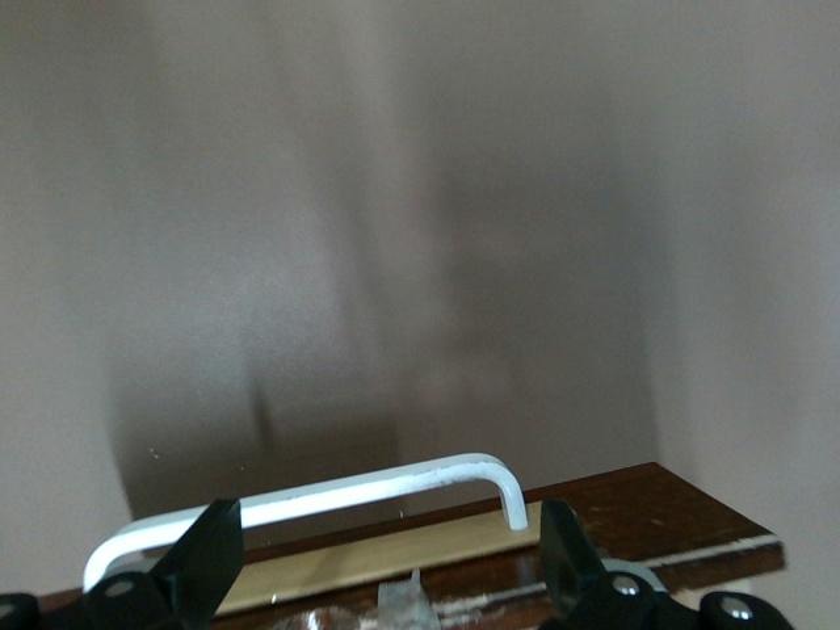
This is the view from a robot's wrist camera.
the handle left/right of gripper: left
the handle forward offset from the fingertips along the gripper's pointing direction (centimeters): 3.0
